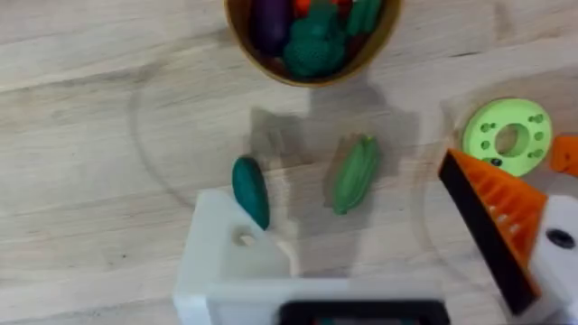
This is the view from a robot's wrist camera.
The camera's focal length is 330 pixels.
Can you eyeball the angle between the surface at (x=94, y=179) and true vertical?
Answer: 90 degrees.
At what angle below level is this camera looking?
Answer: 83 degrees.
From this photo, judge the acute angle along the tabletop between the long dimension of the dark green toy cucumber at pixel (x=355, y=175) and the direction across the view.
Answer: 62 degrees.
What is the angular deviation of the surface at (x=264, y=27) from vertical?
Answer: 71 degrees.
